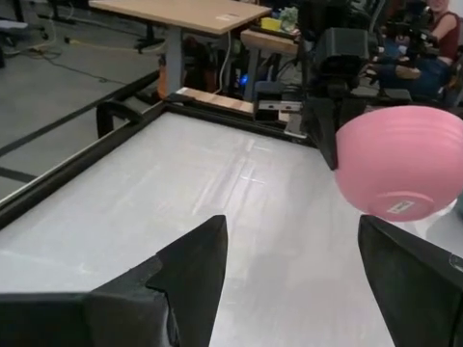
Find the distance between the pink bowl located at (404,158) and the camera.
281 millimetres

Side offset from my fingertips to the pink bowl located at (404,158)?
right by 116 millimetres

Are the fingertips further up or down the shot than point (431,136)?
down

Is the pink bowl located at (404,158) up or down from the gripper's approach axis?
down

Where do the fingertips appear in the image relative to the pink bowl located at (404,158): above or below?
below

